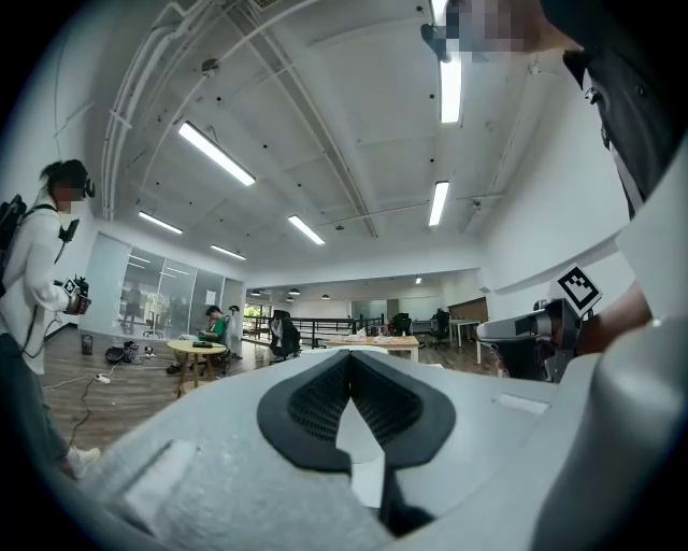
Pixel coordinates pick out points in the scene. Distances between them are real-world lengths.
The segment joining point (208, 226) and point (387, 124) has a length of 5.27 meters.
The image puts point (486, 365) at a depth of 2.04 meters.
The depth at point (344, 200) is 3.24 meters.
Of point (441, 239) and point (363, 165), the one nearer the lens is point (363, 165).
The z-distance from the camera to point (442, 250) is 3.65 meters.
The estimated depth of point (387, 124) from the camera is 1.59 meters.
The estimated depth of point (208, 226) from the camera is 3.92 meters.
